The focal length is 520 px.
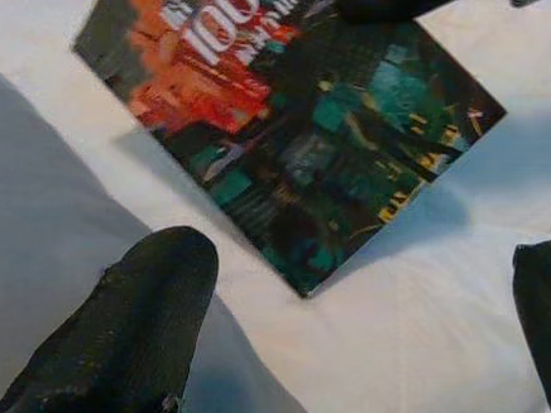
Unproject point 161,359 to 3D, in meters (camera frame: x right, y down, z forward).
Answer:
(-0.017, 0.022, 0.077)

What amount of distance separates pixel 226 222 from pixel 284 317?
7.9cm

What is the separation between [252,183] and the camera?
0.298 metres

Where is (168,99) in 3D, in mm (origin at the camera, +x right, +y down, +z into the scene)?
(-61, -62, 306)

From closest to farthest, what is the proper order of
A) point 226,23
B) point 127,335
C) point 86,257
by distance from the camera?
1. point 127,335
2. point 86,257
3. point 226,23

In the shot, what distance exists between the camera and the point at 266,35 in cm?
27.1

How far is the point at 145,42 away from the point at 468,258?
231 millimetres

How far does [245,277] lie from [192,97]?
0.363 ft

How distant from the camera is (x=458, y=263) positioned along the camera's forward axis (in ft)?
1.016

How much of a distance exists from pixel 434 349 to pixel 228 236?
0.474 ft

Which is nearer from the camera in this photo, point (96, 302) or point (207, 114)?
point (96, 302)

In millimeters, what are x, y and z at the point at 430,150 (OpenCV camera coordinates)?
(77, -27, 251)

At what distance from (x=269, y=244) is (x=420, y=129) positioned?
0.359 feet

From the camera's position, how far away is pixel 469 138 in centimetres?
24.1

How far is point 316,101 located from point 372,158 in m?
0.042

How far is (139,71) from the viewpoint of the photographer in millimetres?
309

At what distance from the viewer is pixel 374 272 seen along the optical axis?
308 millimetres

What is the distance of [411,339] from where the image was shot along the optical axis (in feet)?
0.941

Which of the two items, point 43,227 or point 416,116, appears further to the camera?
point 416,116

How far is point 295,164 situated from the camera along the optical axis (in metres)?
0.284

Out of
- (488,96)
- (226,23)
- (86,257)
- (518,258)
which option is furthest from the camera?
(226,23)

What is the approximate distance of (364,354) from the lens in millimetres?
282
